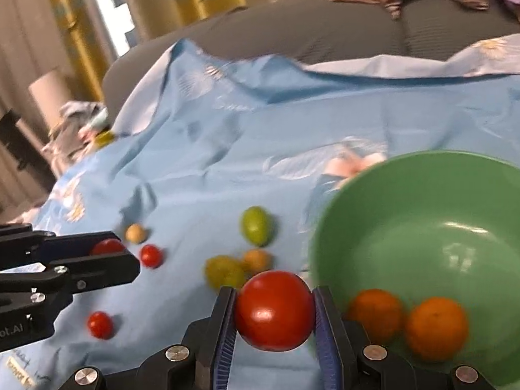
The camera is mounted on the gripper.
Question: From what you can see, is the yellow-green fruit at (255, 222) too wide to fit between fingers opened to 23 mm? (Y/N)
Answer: Y

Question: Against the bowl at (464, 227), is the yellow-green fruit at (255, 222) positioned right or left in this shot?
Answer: left

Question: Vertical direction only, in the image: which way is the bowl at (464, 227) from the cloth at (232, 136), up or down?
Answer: down

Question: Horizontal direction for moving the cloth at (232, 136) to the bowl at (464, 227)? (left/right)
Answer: right

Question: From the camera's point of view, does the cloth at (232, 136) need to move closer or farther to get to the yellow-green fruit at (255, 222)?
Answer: closer

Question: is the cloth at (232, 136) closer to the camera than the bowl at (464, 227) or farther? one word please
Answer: farther

